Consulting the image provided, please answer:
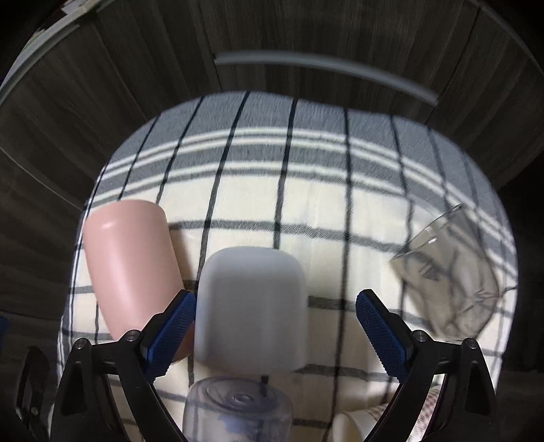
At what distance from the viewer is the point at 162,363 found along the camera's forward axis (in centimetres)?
6.6

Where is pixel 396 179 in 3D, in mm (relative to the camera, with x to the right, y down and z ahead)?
(119, -53, 176)

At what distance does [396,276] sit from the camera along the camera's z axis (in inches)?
5.85

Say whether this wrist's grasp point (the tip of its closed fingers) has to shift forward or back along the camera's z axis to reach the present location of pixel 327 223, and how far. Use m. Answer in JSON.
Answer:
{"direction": "forward", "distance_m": 0.037}

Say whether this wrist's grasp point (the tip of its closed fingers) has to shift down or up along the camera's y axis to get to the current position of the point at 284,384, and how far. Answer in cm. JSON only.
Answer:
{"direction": "down", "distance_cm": 7.8}

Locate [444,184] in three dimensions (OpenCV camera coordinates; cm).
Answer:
(18.9, -5.5, 17.2)

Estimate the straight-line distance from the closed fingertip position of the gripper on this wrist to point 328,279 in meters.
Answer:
0.045

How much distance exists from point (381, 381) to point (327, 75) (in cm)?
57.0

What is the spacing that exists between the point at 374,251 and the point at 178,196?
0.181 meters

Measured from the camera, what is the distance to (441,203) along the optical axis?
165 mm

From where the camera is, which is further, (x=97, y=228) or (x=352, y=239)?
(x=352, y=239)

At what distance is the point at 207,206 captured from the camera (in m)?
0.177

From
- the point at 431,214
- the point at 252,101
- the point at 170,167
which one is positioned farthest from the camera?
the point at 252,101

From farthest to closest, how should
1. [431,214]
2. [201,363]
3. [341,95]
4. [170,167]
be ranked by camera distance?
1. [341,95]
2. [170,167]
3. [431,214]
4. [201,363]

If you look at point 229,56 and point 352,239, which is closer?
point 352,239

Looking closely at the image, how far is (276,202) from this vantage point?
174mm

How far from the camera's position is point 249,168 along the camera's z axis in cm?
18.7

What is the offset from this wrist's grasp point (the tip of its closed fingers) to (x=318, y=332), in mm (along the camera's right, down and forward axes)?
(31, 37, 11)

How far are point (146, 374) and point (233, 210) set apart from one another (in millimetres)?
141

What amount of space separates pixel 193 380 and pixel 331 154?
0.780 ft

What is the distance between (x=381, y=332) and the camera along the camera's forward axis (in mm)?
78

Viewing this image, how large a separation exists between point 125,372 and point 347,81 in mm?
582

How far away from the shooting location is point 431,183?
172mm

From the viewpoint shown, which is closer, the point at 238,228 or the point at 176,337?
the point at 176,337

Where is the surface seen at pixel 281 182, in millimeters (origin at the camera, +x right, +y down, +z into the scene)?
(5, -45, 180)

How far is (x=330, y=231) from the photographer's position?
0.537ft

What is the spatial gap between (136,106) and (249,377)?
904mm
